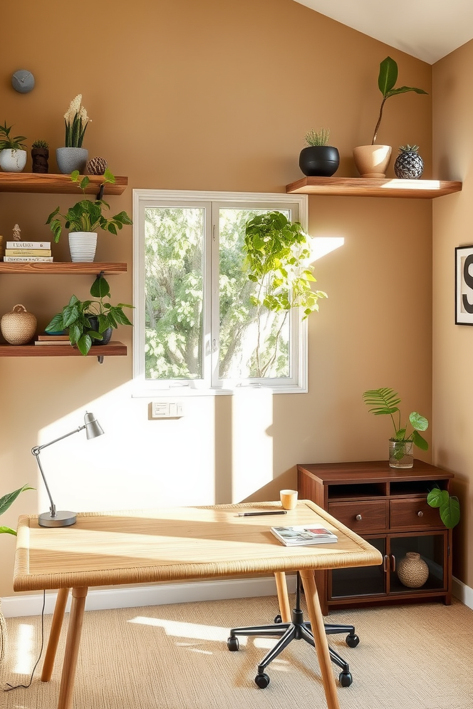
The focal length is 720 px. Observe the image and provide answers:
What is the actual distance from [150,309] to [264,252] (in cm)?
67

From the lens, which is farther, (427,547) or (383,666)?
(427,547)

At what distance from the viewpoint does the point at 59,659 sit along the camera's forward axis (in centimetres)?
320

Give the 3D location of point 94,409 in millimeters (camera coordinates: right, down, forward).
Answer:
(-727, 280, 3677)

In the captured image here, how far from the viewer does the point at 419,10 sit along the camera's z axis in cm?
359

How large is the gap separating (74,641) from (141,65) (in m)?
2.71

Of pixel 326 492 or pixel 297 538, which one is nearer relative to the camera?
pixel 297 538

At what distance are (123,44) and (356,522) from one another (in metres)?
2.72

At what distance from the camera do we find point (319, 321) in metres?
3.98

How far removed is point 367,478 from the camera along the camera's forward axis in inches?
147

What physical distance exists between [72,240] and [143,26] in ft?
3.99

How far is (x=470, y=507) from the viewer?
12.6 feet

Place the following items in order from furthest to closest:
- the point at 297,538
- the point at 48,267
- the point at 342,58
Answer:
the point at 342,58 → the point at 48,267 → the point at 297,538

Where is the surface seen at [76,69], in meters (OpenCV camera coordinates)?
(-0.81, -1.44, 3.52)

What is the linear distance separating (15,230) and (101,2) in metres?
1.28

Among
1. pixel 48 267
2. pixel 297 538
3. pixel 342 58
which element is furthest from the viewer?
pixel 342 58

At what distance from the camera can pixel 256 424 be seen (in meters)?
3.93

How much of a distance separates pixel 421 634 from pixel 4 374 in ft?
7.79

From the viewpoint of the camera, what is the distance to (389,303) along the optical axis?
4.09 m

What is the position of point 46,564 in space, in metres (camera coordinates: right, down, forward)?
(-0.64, 0.70, 2.41)

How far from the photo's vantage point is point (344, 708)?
2.86 meters

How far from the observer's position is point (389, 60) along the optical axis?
3.79m

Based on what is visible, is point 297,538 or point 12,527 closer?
point 297,538
